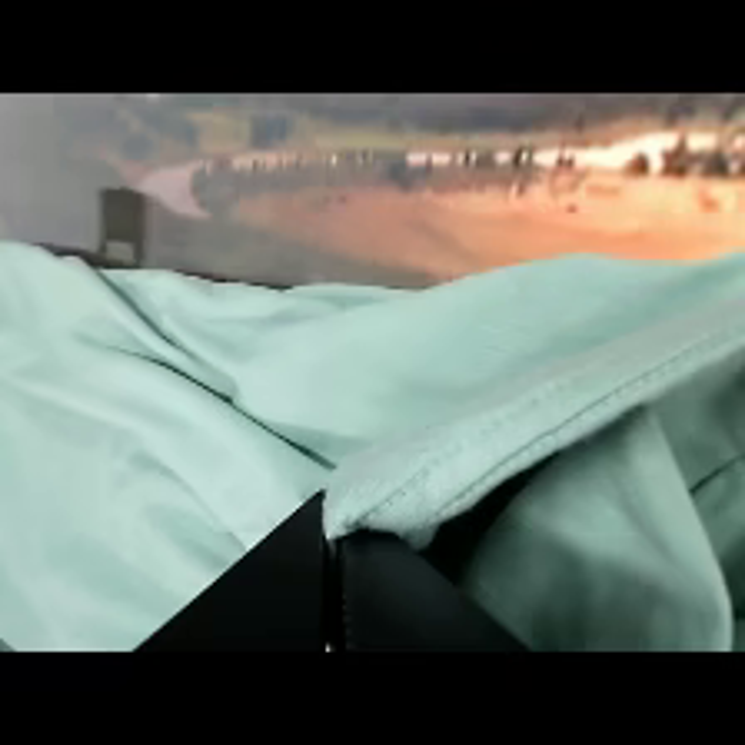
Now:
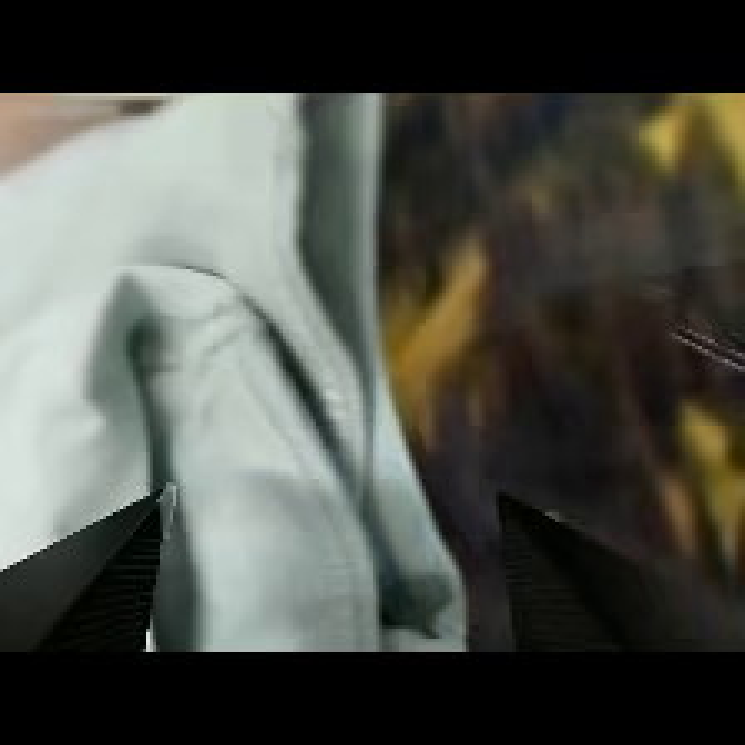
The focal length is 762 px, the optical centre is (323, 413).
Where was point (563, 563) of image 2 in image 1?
on the gripper
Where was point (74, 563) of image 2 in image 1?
on the gripper
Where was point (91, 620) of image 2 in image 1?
on the gripper
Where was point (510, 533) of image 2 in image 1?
on the gripper
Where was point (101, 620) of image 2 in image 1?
on the gripper
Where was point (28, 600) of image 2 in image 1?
on the gripper
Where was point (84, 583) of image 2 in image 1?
on the gripper
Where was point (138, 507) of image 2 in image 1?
on the gripper
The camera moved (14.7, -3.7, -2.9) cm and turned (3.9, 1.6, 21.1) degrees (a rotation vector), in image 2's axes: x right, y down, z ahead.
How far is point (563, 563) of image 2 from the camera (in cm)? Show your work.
In image 1: it moves with the camera, so can't triangulate
Estimated depth ≈ 15.6 cm
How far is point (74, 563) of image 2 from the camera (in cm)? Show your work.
In image 1: it moves with the camera, so can't triangulate
Estimated depth ≈ 15.3 cm
